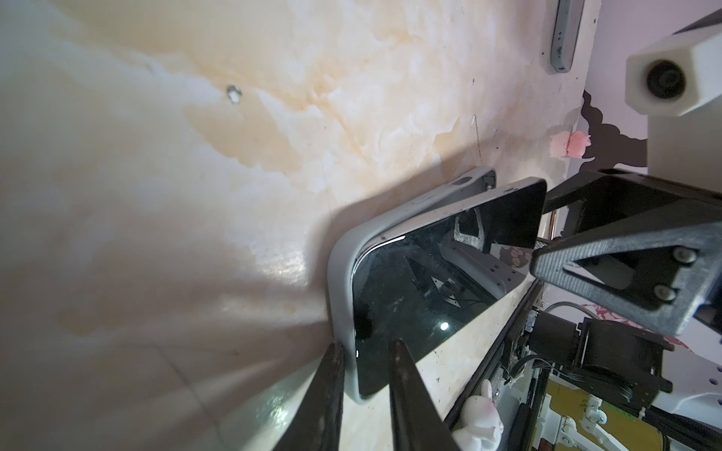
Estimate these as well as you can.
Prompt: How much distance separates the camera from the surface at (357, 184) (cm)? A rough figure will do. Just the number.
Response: 10

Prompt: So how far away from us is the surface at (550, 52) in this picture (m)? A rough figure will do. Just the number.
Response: 0.27

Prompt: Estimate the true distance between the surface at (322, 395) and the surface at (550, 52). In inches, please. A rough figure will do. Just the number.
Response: 14

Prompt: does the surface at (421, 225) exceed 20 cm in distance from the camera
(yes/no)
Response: no

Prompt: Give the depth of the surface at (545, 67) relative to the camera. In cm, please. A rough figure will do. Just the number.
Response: 26

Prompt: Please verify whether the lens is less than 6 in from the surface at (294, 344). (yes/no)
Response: yes

